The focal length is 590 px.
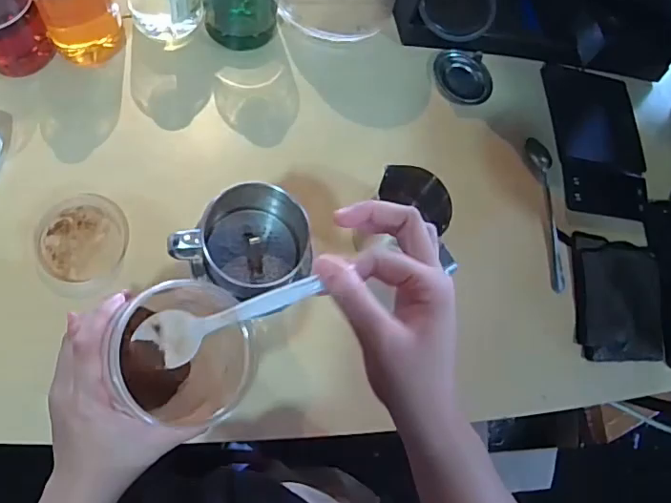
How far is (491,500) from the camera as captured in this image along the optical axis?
371mm

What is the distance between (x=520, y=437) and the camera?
49.16 inches

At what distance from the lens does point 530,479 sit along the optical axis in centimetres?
119.6

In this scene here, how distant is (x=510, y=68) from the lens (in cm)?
68.8

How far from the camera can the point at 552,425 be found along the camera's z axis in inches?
50.46

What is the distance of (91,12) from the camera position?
0.541 meters

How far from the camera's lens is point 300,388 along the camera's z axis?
53.6 cm
